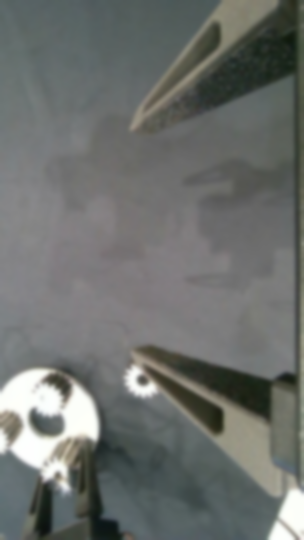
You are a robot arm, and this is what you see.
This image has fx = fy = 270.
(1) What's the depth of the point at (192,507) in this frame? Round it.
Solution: 34 centimeters
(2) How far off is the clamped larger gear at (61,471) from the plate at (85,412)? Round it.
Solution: 7 centimeters
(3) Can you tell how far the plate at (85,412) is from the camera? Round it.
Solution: 34 centimeters
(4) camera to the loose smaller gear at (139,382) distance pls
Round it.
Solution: 30 centimeters
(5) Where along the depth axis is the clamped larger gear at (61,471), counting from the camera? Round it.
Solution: 31 centimeters
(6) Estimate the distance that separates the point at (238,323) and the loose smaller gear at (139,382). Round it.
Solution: 13 centimeters
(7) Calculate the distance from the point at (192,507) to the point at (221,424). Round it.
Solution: 37 centimeters
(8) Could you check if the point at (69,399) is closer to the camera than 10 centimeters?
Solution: no
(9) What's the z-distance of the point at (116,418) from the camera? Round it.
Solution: 34 centimeters
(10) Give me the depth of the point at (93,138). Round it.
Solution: 30 centimeters
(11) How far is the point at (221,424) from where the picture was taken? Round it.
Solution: 8 centimeters
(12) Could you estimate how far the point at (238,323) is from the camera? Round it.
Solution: 30 centimeters
